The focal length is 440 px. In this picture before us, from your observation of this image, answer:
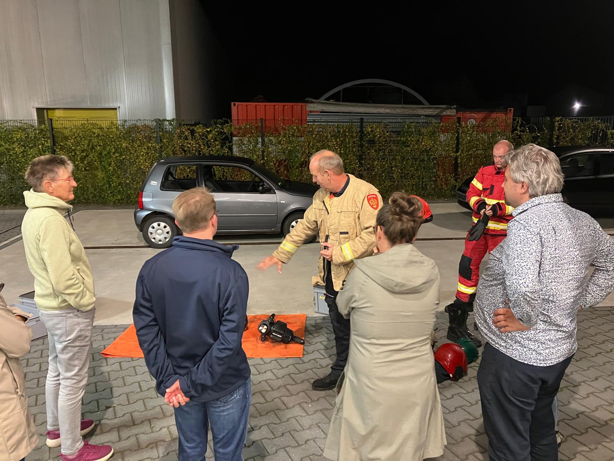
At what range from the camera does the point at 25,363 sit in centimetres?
409

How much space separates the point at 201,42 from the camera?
22328mm

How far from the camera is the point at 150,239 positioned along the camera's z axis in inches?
318

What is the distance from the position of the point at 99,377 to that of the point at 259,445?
1747 millimetres

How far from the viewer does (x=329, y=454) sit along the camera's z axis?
239 cm

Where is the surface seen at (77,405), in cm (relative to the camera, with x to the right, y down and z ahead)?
(-144, 110, 276)

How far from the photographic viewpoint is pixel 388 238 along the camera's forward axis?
88.2 inches

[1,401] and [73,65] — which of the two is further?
[73,65]

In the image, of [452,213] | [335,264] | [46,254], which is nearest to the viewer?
[46,254]

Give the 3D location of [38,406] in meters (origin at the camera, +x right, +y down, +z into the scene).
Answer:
(-2.10, 1.38, 3.46)

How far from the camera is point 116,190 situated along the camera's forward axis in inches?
482

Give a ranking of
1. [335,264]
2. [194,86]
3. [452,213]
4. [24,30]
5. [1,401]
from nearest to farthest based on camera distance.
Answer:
[1,401] → [335,264] → [452,213] → [24,30] → [194,86]

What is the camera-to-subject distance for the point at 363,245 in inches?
130

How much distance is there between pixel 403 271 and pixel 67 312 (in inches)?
81.3

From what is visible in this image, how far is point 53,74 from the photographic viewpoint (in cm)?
1397

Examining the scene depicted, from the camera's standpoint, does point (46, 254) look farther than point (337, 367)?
No

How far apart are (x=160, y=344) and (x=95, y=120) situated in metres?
13.8

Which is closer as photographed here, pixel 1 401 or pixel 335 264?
pixel 1 401

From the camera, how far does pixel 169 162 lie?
827 centimetres

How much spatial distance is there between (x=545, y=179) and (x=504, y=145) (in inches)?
107

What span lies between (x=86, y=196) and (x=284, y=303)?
29.8 ft

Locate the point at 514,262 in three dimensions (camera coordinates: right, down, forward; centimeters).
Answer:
(96, 15, 204)

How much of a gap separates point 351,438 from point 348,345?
4.24 ft
